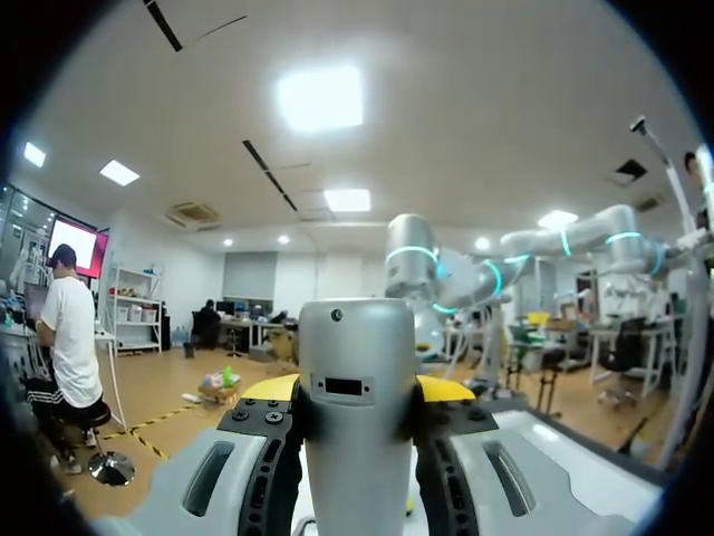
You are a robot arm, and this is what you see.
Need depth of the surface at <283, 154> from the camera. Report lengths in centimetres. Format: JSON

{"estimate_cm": 216.5}

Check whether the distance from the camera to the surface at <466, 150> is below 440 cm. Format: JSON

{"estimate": true}

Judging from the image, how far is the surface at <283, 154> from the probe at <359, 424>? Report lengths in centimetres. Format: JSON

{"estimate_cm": 261.9}

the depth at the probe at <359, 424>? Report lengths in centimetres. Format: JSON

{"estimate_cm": 7.4}

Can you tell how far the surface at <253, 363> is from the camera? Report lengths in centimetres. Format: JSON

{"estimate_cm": 386.5}

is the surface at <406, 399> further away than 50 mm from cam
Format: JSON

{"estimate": true}

